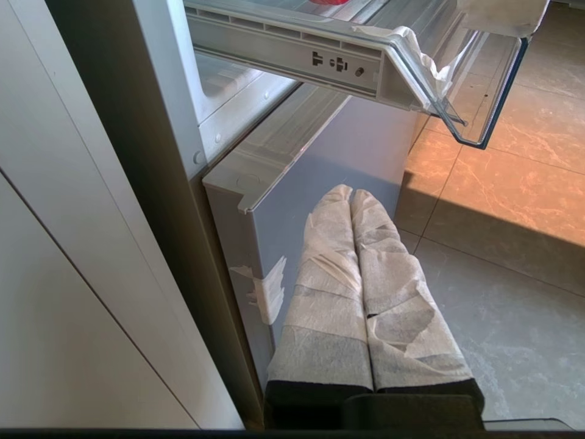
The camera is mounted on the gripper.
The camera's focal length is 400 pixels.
Q: Which is further off, the point at (147, 176) or the point at (311, 69)?
[1] the point at (147, 176)
[2] the point at (311, 69)
A: 1
Q: How far is the point at (573, 33) located from the point at (14, 66)?
[1] 4887 mm
[2] 1804 mm
[3] 2969 mm
[4] 1096 mm
A: 3
Q: In this image, which is closer: the point at (549, 63) or the point at (503, 342)?
[1] the point at (549, 63)
[2] the point at (503, 342)
A: 2
Q: What depth would a depth sensor at the camera report for the point at (14, 66)?
[1] 214 mm
[2] 441 mm
A: 1
Q: Taking the point at (490, 231) as the closer one, how much farther is the point at (573, 33)?
[1] 984 mm
[2] 684 mm
A: 1
